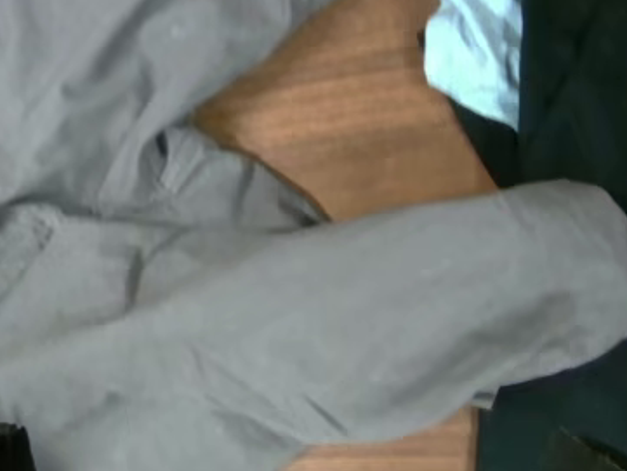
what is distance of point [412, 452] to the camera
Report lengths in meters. 0.342 m
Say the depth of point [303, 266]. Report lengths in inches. 11.4 in
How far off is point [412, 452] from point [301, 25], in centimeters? 27.5 cm
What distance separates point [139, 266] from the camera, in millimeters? 370 mm
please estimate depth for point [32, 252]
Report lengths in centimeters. 38.2 cm
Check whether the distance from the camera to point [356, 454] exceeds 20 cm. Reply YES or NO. YES
